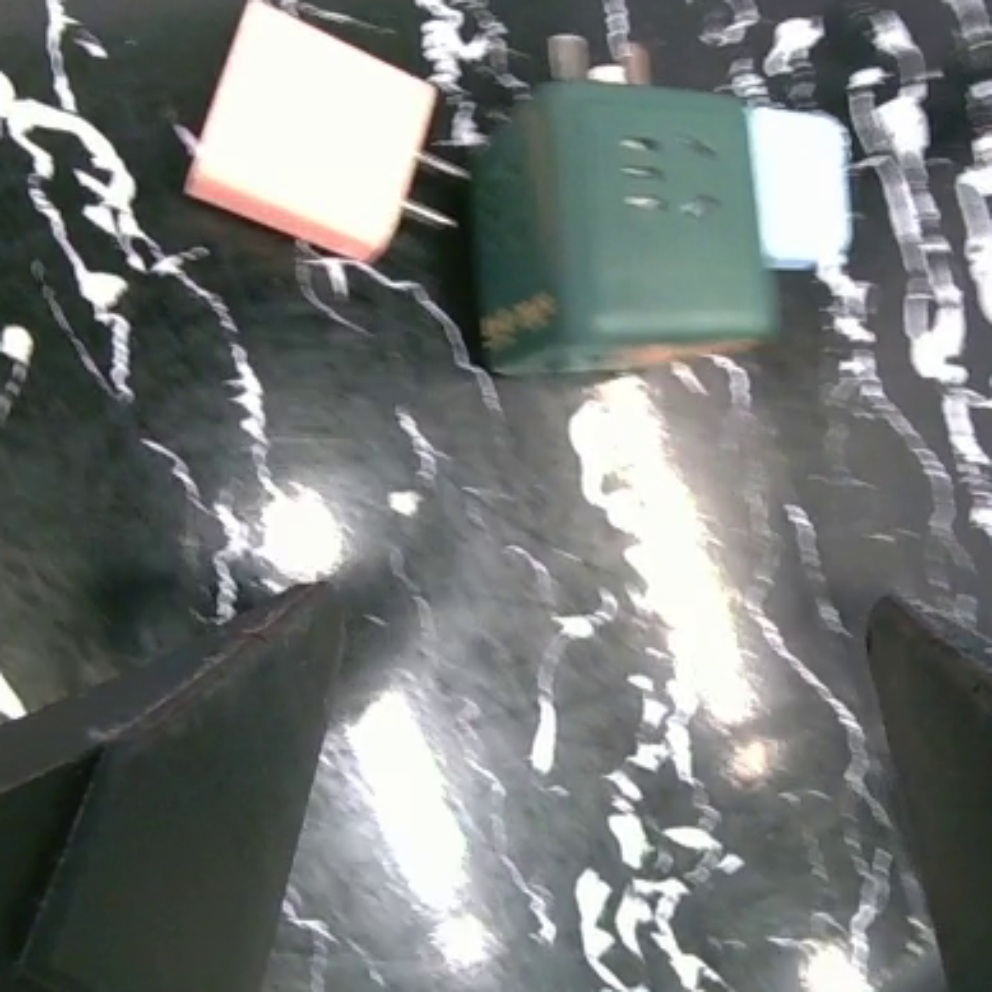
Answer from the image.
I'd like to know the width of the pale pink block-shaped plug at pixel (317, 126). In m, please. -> 0.04 meters
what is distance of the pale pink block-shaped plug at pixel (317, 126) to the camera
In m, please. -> 0.22 meters
